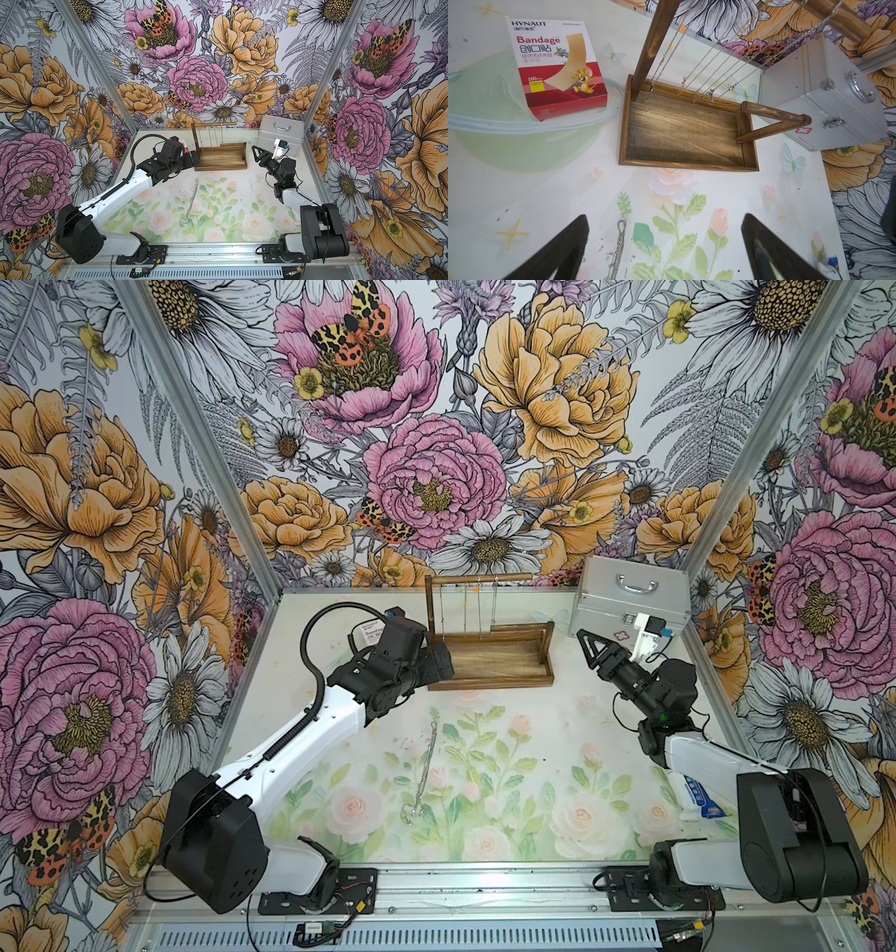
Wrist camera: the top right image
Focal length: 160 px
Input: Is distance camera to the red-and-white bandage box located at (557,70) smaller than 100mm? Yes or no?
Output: No
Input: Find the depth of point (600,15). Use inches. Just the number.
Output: 13.1
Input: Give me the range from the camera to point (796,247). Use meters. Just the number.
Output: 0.390
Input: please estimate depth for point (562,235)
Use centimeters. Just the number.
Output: 7.7
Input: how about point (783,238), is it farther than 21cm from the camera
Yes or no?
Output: Yes
